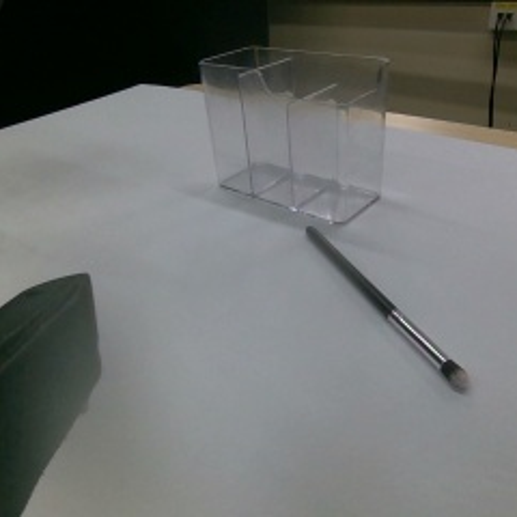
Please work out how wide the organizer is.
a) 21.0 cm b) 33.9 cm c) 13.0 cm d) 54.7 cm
c)
